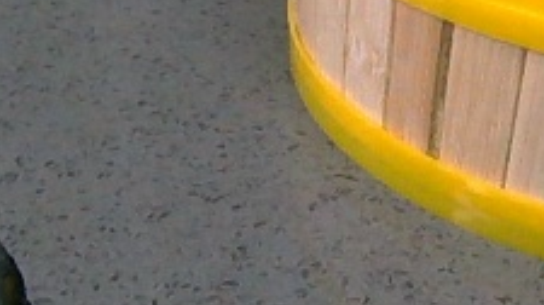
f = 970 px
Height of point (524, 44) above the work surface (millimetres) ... 53
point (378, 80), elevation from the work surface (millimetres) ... 29
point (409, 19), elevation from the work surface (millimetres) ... 49
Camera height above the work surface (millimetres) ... 144
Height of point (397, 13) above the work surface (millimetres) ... 49
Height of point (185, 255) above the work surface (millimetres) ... 0
